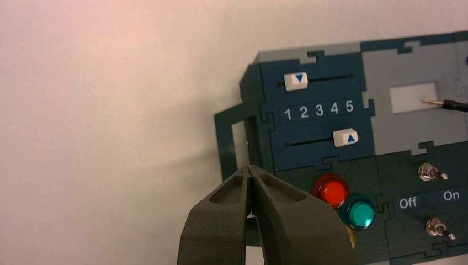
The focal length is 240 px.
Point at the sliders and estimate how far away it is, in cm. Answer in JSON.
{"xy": [345, 138], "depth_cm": 20.6}
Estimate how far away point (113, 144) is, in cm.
28.4
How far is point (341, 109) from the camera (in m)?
0.222
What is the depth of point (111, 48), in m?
0.285
